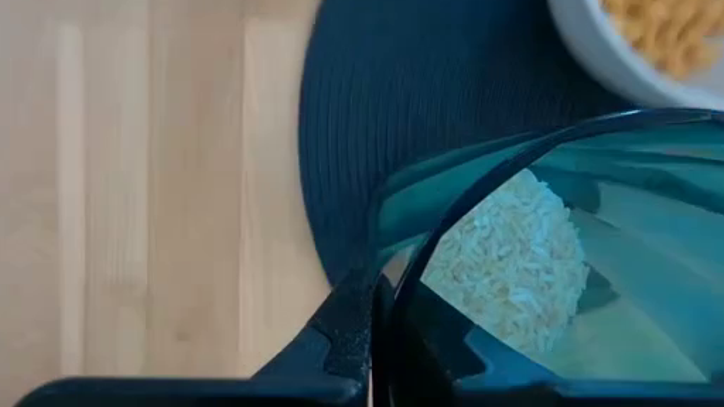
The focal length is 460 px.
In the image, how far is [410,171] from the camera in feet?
0.761

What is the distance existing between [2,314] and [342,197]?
0.188m

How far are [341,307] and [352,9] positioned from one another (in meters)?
0.179

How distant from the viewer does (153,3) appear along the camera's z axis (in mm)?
218

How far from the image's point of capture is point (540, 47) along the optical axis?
0.762 feet

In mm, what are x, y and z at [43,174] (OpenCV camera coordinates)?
(-162, -15, 220)

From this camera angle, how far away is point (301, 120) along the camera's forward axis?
22.6 cm

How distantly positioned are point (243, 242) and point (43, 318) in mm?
113

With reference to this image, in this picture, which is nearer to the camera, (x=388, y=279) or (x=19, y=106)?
(x=388, y=279)

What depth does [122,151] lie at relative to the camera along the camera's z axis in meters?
0.223

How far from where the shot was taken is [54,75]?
0.217 metres

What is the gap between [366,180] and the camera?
0.756 feet

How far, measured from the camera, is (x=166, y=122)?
22.3cm

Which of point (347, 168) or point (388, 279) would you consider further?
point (347, 168)

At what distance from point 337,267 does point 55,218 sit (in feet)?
0.480

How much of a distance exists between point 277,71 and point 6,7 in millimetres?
137

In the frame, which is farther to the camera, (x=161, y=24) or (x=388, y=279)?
(x=161, y=24)

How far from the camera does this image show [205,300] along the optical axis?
23.3cm

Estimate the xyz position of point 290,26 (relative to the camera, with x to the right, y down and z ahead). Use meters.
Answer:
(-0.036, -0.088, 0.224)

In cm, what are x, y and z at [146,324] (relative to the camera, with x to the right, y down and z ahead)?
(-11.3, 6.3, 23.2)

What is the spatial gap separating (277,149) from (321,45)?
0.055m
